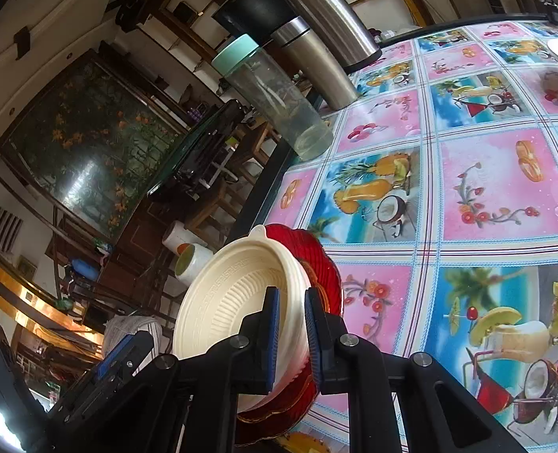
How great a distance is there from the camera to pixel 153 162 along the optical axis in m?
2.774

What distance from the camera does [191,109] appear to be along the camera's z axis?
9.963 feet

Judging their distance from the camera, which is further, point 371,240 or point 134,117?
point 134,117

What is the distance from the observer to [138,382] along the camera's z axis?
55 millimetres

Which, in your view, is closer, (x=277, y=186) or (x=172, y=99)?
(x=277, y=186)

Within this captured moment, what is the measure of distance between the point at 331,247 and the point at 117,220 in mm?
2917

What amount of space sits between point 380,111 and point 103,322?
3.326m

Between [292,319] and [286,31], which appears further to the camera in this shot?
[286,31]

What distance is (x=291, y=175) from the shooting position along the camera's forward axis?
36.3cm

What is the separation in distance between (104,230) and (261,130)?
2122 mm

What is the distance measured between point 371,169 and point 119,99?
348.0 centimetres

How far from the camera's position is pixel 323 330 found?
8.5cm

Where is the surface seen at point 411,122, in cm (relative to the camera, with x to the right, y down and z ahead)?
(16.4, -13.1, 25.0)

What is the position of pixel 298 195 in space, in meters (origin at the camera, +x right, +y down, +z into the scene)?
(0.025, -0.041, 0.320)

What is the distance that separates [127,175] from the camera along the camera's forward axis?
2519mm

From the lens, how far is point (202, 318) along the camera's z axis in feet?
0.651

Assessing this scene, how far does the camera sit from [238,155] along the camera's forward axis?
5.278 ft

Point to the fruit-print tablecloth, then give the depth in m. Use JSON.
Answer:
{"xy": [479, 181], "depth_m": 0.154}
